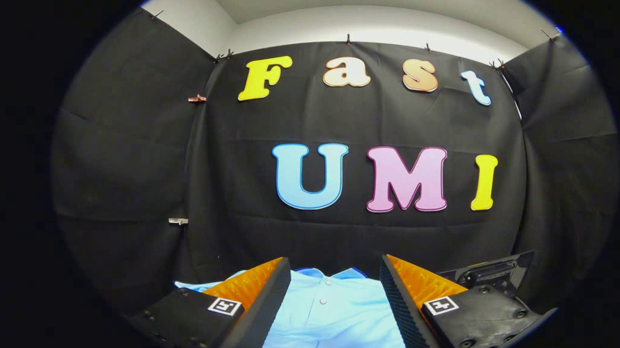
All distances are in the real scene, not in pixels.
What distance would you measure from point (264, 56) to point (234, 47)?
0.381 metres

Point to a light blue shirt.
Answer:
(333, 327)

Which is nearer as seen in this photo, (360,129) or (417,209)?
(417,209)

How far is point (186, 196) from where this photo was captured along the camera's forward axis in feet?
3.064

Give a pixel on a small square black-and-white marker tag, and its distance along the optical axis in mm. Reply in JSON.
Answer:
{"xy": [224, 305], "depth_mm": 62}

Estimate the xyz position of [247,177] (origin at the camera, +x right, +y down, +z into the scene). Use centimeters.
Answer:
(-30.2, 1.5, 91.3)

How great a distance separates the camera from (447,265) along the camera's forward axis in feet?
2.121

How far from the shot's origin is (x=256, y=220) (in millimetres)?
883

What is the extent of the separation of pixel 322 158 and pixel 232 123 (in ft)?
1.777

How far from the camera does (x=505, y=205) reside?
23.55 inches

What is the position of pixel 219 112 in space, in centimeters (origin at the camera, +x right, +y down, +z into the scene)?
(-52.9, -40.1, 99.6)

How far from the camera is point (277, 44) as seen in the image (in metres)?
0.991

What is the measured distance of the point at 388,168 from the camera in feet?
2.549

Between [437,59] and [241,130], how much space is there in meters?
1.177

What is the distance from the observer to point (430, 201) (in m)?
0.716

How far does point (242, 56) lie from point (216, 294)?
1416 millimetres

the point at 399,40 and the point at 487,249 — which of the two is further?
the point at 399,40

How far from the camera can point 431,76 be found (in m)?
0.761

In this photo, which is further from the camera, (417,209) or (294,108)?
(294,108)
